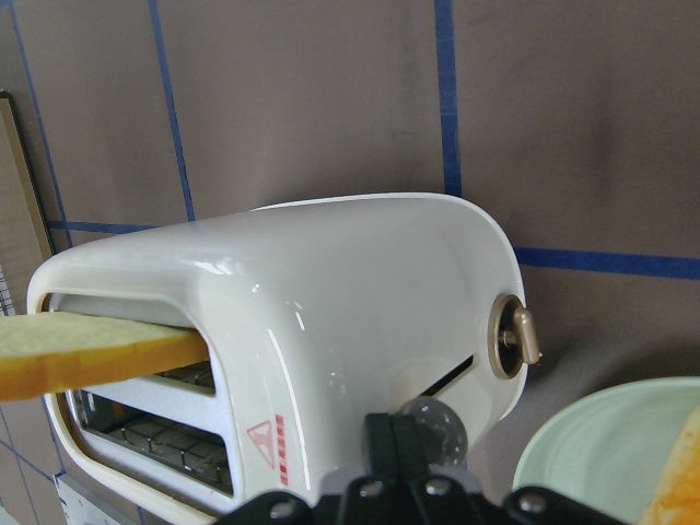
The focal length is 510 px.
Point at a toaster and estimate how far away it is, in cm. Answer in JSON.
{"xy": [350, 283], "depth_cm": 17.2}
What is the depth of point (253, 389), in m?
0.164
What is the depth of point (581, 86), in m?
0.232
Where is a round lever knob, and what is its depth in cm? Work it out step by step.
Position in the image: (434, 430)
Edges: (417, 398), (461, 463)
Size in pixels = √((461 − 417)² + (463 − 398)²) = 78 px
Real size ≈ 2.3 cm
Distance = focal length × real size / size in pixels = 510 × 2.3 / 78 = 15.0 cm
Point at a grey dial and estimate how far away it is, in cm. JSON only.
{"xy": [511, 338], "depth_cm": 23.1}
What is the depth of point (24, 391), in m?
0.158
